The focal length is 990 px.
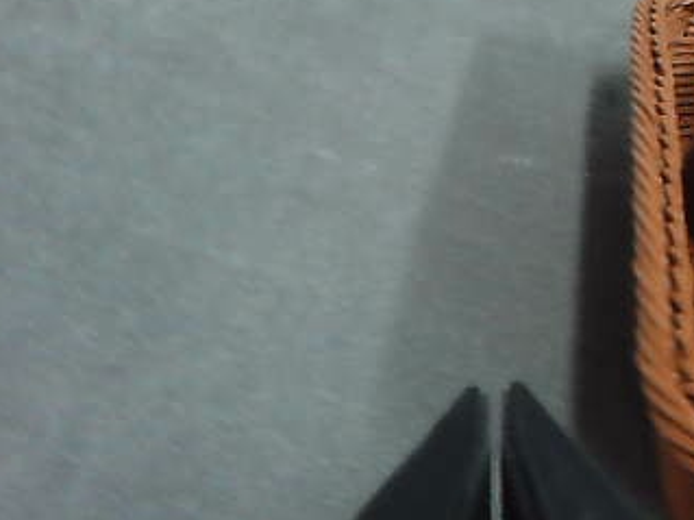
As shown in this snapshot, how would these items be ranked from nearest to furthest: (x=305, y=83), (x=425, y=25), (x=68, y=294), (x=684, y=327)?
(x=684, y=327)
(x=68, y=294)
(x=305, y=83)
(x=425, y=25)

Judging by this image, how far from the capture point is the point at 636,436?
0.289 m

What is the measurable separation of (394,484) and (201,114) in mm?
288

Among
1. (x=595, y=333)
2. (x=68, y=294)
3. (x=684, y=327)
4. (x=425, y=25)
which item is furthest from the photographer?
(x=425, y=25)

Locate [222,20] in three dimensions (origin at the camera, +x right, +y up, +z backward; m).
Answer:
(-0.053, 0.103, -0.429)

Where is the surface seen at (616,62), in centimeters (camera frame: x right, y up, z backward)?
(13.9, 10.3, -49.5)

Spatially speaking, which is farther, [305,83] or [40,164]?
[305,83]

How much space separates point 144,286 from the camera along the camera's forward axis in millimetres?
297

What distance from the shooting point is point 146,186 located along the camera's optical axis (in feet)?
1.088

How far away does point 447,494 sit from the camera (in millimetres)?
95

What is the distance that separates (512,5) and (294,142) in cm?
21.1

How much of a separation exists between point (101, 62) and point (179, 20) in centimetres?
5.0

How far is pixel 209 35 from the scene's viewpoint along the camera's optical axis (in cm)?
41.6

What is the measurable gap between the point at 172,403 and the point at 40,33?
185mm

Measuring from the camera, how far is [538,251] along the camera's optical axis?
350 mm

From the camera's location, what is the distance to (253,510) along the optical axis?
24.7 centimetres

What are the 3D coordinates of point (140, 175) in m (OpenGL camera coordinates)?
(-0.066, 0.028, -0.335)

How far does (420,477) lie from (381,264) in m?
0.229

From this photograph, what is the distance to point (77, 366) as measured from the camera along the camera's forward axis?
0.884 ft

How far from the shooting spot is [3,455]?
24.6 centimetres

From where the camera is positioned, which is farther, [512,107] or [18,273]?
[512,107]

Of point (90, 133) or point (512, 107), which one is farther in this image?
point (512, 107)

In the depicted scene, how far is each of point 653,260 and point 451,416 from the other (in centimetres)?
15.7
